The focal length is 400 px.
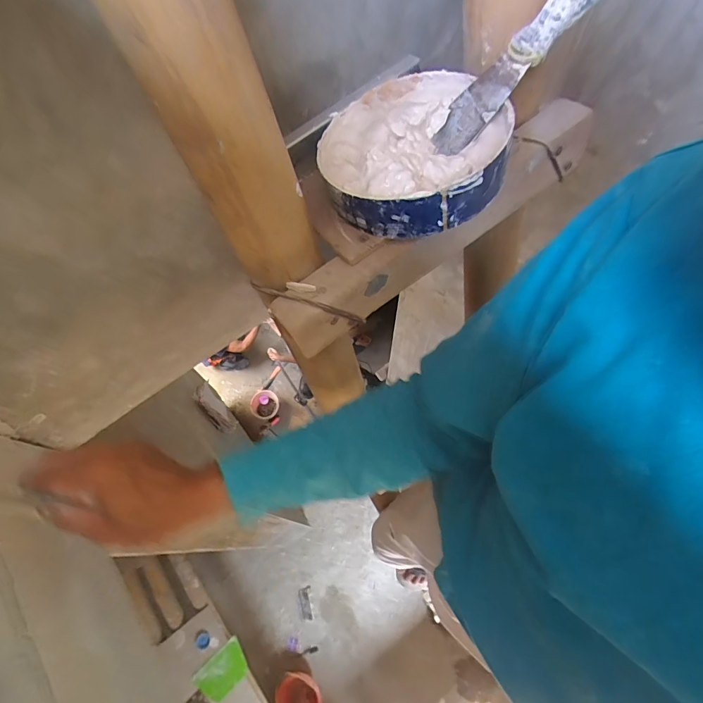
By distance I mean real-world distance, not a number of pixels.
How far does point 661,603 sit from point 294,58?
0.44 m

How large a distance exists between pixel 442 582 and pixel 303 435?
0.29 m

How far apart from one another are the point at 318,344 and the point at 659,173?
22.7cm

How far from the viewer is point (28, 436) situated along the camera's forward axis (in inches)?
17.23

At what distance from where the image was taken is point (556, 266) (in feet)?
0.72

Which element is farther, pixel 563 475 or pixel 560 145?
pixel 560 145

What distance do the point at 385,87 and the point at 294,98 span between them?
0.275 feet

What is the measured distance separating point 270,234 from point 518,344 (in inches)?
7.05

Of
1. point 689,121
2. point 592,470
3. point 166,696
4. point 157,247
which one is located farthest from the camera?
point 166,696

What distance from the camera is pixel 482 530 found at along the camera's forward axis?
1.403 feet

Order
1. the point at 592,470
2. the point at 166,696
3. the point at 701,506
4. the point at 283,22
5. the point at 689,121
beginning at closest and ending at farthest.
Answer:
the point at 701,506
the point at 592,470
the point at 283,22
the point at 689,121
the point at 166,696

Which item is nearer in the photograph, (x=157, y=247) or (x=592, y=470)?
(x=592, y=470)

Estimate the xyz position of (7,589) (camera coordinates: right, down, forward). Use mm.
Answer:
(-249, 173, 288)

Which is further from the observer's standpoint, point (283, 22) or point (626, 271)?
point (283, 22)

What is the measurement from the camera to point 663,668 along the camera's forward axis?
19.0 cm

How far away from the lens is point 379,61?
40.2cm

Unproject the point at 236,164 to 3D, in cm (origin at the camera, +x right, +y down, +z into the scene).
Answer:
(-6.7, -10.9, 23.3)

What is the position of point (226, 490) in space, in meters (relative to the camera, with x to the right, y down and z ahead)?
(-0.098, 0.109, 0.311)

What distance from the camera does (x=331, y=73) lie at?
14.37 inches

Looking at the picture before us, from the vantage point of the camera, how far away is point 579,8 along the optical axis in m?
0.27

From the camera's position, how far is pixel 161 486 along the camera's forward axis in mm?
295

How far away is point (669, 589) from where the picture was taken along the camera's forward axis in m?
0.18

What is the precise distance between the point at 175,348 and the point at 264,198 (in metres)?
0.31
